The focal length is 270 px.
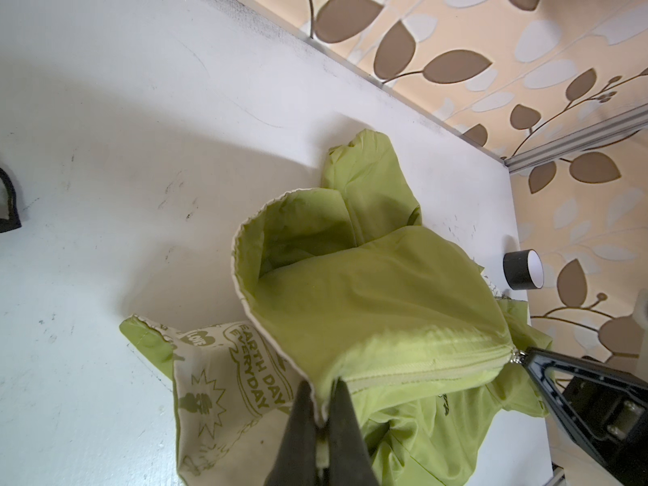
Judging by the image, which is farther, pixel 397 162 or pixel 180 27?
pixel 397 162

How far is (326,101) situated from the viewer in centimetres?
40.6

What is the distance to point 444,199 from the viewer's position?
0.543m

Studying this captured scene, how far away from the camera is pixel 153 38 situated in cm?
28.1

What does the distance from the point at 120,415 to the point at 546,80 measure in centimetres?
78.7

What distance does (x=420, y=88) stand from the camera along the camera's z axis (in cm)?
53.7

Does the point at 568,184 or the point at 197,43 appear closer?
the point at 197,43

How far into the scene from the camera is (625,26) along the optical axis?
16.58 inches

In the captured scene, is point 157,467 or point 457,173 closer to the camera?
point 157,467

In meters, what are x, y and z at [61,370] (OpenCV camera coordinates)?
(-0.197, 0.090, 0.201)

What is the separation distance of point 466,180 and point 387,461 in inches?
21.05

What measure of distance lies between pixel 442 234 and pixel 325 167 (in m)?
0.287

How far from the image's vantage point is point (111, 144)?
24.3 centimetres

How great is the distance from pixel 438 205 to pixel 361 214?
0.229 metres

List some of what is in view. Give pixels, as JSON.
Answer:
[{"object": "zipper", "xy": [418, 366]}]

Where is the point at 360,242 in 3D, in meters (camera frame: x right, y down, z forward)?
(0.050, 0.000, 0.367)

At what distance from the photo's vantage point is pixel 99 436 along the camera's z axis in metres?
0.207

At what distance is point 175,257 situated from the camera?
257 mm
